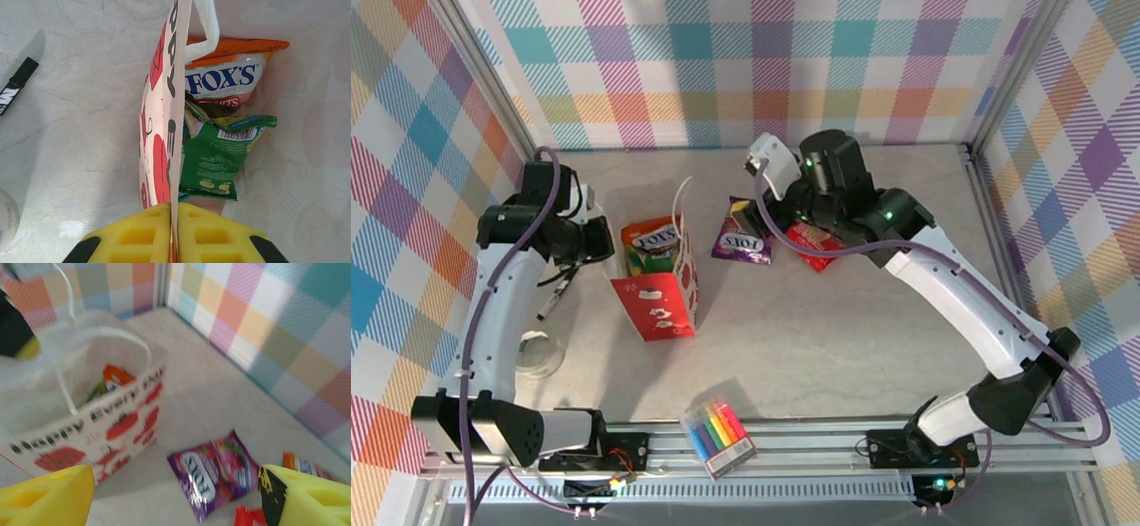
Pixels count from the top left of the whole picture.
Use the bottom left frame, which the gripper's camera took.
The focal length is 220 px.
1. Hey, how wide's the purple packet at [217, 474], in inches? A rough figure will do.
About 6 in.
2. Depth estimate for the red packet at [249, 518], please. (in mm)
About 363 mm.
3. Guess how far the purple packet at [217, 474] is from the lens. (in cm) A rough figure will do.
About 42 cm.
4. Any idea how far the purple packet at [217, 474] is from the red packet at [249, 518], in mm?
About 90 mm.
